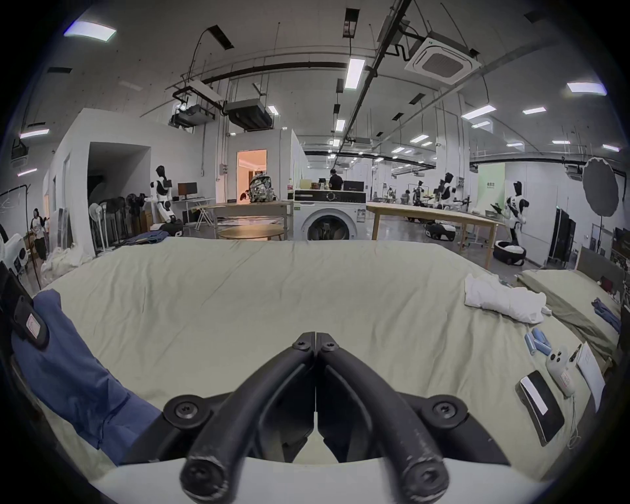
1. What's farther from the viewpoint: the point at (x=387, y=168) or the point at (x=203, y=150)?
the point at (x=387, y=168)
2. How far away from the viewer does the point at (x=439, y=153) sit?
around 5.099 metres
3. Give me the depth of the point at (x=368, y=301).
around 0.443 metres
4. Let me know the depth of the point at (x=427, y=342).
around 0.295 metres
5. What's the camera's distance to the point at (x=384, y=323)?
around 0.361 metres
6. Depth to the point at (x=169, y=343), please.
around 0.264 metres
